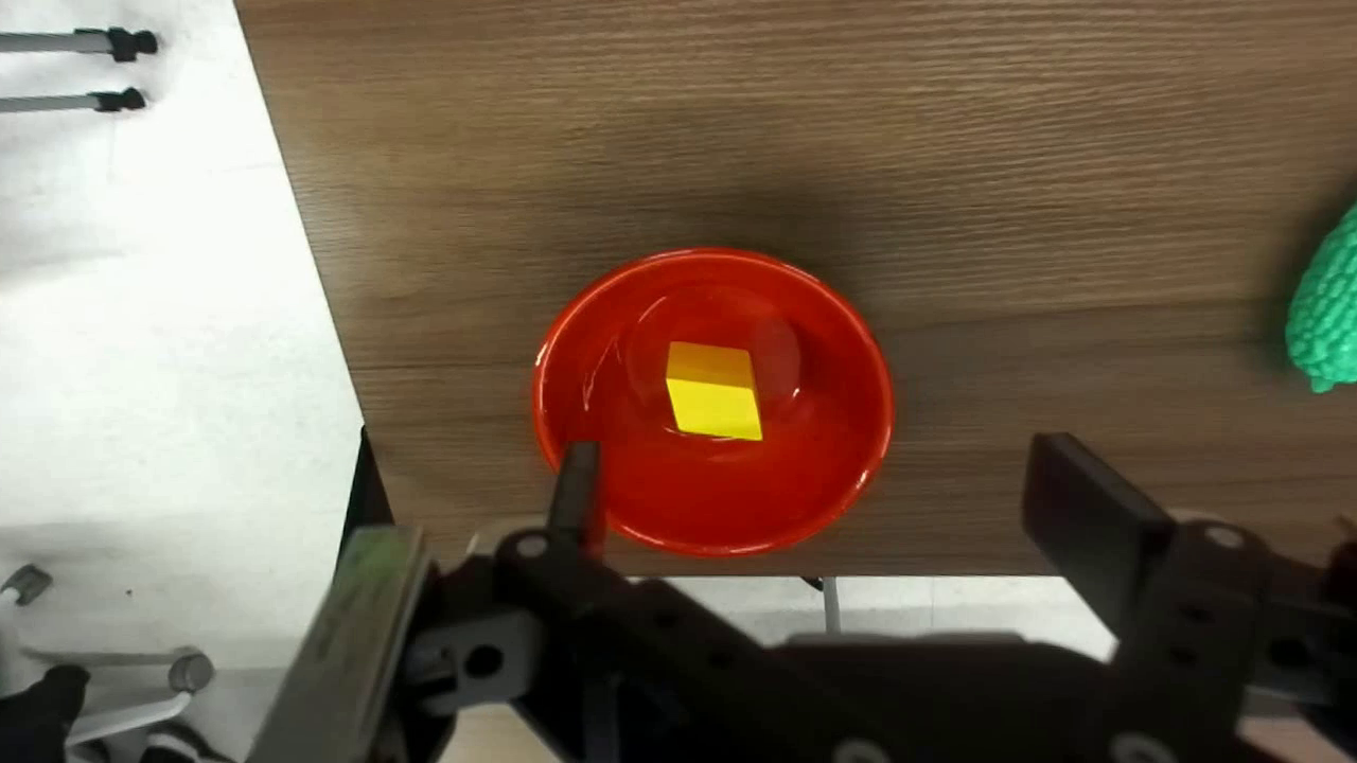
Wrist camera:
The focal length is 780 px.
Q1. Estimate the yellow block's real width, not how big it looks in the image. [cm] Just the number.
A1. 3.9

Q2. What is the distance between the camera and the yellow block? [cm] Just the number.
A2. 35.6

